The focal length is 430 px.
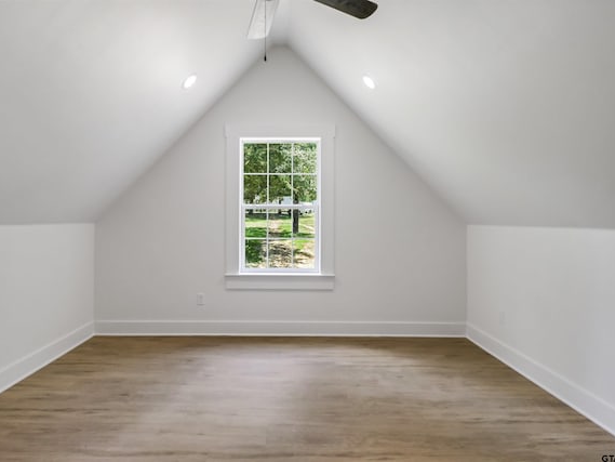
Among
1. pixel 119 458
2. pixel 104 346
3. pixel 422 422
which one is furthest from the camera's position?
pixel 104 346

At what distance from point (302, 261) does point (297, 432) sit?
2330 millimetres

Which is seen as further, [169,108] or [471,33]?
[169,108]

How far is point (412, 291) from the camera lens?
449 cm

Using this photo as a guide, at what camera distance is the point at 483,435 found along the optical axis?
8.01 ft

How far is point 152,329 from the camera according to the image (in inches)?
173

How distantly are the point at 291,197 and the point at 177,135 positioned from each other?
4.33ft

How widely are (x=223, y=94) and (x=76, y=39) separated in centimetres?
236

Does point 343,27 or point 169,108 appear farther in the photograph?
point 169,108

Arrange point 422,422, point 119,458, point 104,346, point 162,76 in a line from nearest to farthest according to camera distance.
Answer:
1. point 119,458
2. point 422,422
3. point 162,76
4. point 104,346

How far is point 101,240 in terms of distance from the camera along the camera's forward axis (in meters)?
4.39

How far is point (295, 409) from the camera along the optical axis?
8.88 ft

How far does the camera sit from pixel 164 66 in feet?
9.81

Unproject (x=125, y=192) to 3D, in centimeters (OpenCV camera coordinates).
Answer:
(-188, -40, 437)

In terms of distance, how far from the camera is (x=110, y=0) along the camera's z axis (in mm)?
2092

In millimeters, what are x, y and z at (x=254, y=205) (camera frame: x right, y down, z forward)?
(-565, -276, 4537)

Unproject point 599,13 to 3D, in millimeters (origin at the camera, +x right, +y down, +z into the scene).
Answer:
(1006, -750, 1517)

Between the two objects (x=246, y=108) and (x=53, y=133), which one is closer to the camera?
(x=53, y=133)

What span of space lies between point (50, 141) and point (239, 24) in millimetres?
1621

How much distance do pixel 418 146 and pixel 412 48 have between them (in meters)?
1.24

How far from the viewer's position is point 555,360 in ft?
10.1

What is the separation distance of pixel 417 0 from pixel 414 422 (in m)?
2.36

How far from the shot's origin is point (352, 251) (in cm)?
449
